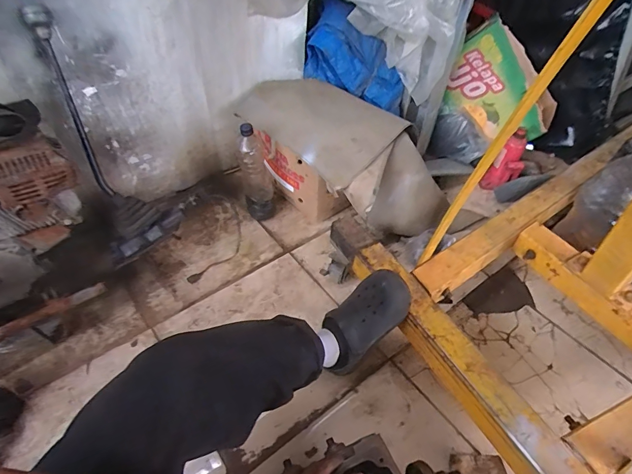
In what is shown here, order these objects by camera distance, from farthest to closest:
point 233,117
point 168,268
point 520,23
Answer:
point 520,23, point 233,117, point 168,268

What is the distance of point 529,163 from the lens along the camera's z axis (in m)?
1.335

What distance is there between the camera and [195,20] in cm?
94.1

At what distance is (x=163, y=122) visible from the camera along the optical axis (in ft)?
3.506

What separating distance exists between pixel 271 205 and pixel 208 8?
1.717 ft

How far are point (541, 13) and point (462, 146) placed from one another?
495mm

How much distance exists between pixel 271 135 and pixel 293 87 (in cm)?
21.8

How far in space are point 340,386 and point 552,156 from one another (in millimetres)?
1207

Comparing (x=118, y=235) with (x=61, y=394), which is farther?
(x=118, y=235)

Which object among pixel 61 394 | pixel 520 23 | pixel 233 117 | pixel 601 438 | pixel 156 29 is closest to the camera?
pixel 601 438

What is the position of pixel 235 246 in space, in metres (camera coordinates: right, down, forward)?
(-0.231, 0.027, 1.096)

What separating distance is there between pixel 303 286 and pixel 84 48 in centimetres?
75.1

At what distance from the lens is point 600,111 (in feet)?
4.108

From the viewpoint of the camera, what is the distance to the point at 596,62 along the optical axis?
121.0cm

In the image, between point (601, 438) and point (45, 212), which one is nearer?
point (601, 438)

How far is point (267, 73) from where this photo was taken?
1.218 meters

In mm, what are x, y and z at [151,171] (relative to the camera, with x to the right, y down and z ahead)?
(-492, -196, 1142)

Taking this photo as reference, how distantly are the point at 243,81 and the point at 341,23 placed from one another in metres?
0.335

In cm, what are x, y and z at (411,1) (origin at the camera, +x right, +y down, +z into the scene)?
(25.1, -61.8, 100.3)

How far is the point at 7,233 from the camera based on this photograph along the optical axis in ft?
2.555

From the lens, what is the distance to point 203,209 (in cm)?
116.5

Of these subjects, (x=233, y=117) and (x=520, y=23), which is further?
(x=520, y=23)

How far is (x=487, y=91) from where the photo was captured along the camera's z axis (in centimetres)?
127.9
